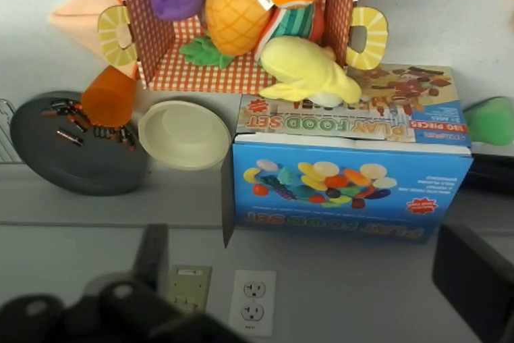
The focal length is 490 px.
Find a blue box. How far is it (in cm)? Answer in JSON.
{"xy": [370, 186], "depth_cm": 63.5}
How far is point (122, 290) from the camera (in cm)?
11.5
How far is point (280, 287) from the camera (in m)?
0.79
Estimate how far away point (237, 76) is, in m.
0.66
